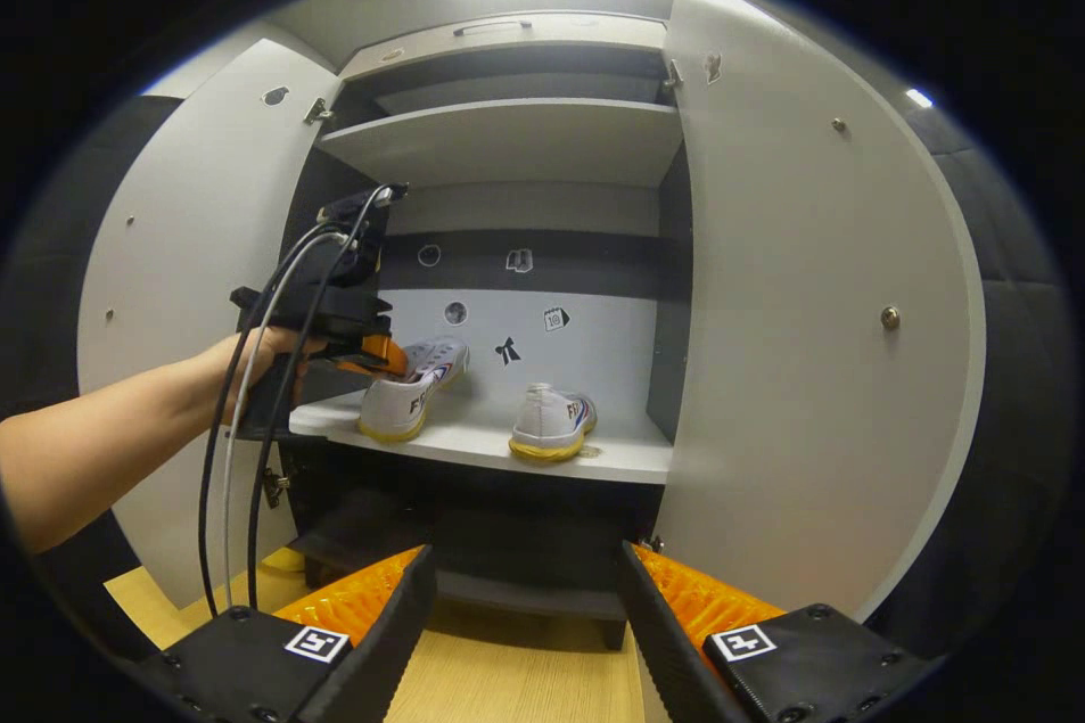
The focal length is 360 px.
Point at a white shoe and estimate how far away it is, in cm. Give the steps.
Location: (553, 421)
Edges: (519, 415), (584, 435)
Apparent size = √((584 − 519)² + (435 − 415)²) = 68 px
True size ≈ 6.4 cm
Depth = focal length × true size ÷ apparent size = 360 × 6.4 ÷ 68 = 33.9 cm
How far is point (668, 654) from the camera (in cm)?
7.1
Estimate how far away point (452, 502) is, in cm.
57.1
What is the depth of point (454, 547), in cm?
44.4
